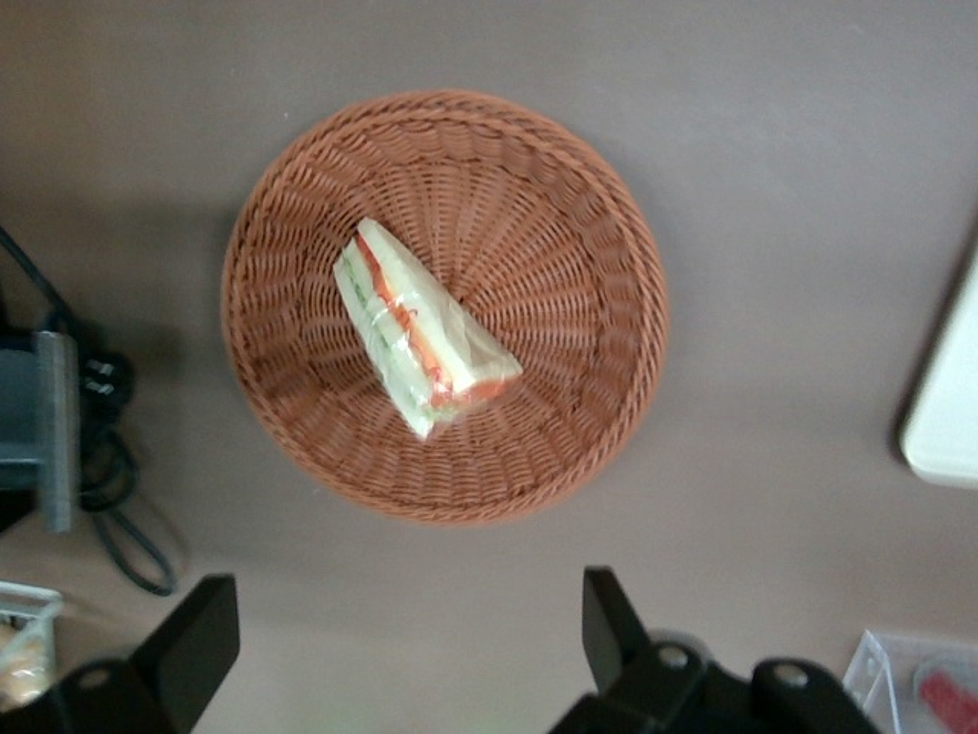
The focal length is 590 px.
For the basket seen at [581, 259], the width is 11.5 inches.
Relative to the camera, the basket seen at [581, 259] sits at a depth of 16.4 inches.
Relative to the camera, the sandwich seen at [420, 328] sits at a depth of 13.5 inches.
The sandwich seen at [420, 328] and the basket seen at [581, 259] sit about 5.4 inches from each other.
